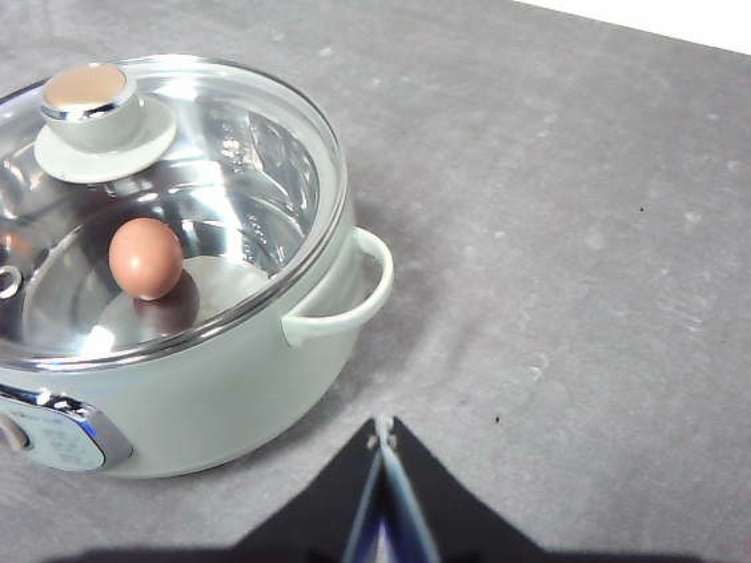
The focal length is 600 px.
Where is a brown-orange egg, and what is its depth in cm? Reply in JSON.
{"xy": [144, 257], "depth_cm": 35.9}
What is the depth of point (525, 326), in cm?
43.1
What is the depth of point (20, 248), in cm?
37.9
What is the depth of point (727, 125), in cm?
55.9
